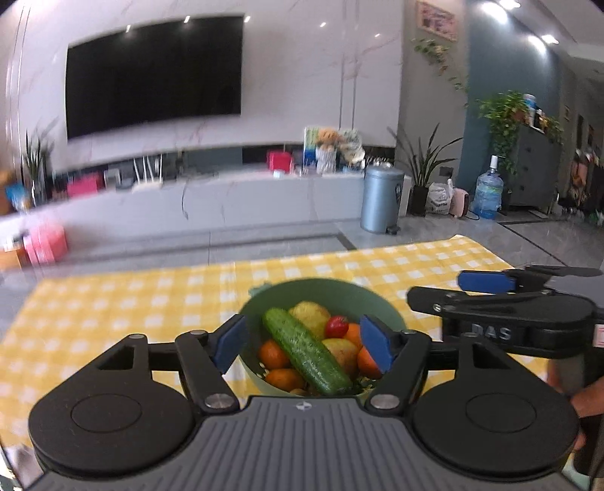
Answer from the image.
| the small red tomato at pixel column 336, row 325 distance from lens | 0.3 meters. |
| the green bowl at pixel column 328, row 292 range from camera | 0.4 meters. |
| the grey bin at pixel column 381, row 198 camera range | 1.6 meters. |
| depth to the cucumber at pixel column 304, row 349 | 0.3 meters. |
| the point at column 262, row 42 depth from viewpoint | 1.4 meters. |
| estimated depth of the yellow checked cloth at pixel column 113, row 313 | 0.4 meters. |
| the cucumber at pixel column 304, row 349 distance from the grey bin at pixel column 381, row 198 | 1.5 meters. |
